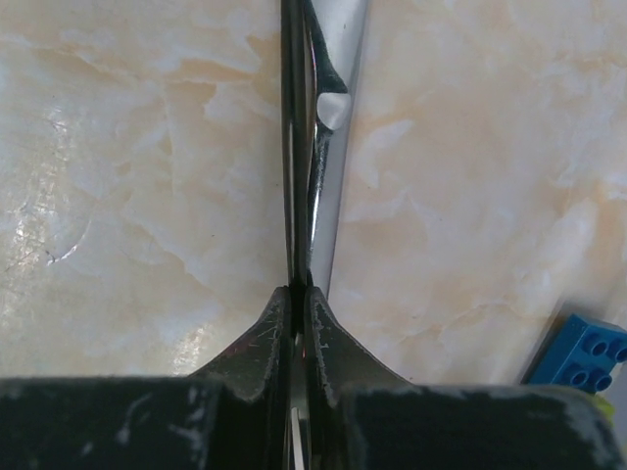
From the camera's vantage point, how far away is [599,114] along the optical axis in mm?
167

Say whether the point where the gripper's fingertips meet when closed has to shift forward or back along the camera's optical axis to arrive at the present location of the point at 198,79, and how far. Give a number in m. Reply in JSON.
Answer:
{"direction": "back", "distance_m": 0.021}

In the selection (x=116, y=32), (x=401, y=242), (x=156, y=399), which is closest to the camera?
(x=156, y=399)

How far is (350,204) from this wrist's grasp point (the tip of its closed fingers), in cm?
3.7

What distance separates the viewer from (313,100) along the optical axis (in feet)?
0.450

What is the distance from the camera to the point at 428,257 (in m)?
0.167

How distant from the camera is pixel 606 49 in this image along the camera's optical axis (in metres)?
0.159

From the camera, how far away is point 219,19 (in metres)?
0.124

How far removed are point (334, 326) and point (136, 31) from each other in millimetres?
99

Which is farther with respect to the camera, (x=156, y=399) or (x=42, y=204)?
(x=42, y=204)

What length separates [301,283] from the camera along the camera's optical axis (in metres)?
0.146

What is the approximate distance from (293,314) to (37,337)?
0.088 meters

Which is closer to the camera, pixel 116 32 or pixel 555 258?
pixel 116 32

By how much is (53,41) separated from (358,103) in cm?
9.1

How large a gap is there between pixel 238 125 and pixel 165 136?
23 millimetres

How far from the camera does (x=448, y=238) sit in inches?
6.55

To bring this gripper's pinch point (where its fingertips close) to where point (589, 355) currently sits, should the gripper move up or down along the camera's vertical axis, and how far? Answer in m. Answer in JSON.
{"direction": "down", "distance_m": 0.031}

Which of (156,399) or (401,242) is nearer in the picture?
(156,399)

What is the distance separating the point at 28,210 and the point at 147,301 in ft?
0.149

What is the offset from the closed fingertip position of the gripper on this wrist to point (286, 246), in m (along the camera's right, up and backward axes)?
(-0.005, 0.018, -0.001)

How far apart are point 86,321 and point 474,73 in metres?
0.159

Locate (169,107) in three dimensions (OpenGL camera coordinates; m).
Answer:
(-0.043, 0.039, -0.128)

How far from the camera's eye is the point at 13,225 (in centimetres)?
12.6

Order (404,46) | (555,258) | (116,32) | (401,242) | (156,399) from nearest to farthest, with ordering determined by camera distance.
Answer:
(156,399)
(116,32)
(404,46)
(401,242)
(555,258)

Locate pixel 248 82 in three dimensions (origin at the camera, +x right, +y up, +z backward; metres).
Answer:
(-0.020, 0.047, -0.131)

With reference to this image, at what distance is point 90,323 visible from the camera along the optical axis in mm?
141

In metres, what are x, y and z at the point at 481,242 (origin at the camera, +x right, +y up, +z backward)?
(0.068, -0.003, -0.171)
